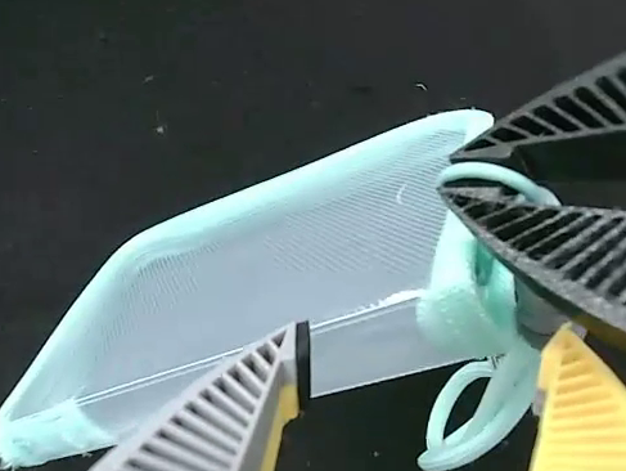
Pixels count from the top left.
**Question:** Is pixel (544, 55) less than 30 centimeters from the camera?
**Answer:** No

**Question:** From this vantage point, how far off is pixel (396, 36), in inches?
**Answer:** 17.7 inches

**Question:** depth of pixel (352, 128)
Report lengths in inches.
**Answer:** 15.6 inches

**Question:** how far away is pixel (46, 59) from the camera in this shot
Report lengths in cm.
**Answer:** 39.1 centimeters

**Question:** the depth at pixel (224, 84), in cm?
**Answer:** 40.1 centimeters

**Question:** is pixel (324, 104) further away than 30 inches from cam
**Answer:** No

